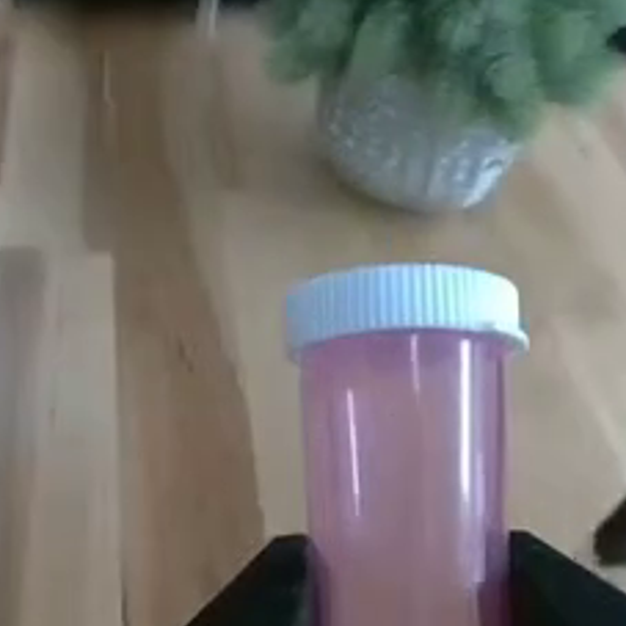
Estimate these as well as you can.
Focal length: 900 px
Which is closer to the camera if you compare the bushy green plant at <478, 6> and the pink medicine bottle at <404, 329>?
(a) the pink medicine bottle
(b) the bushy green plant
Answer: (a)
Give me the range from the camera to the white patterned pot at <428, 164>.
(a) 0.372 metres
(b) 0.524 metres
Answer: (a)
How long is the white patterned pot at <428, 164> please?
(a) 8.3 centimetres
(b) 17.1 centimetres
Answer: (a)
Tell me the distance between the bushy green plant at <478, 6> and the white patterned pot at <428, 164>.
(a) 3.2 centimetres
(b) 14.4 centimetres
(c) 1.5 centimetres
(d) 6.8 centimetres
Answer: (d)
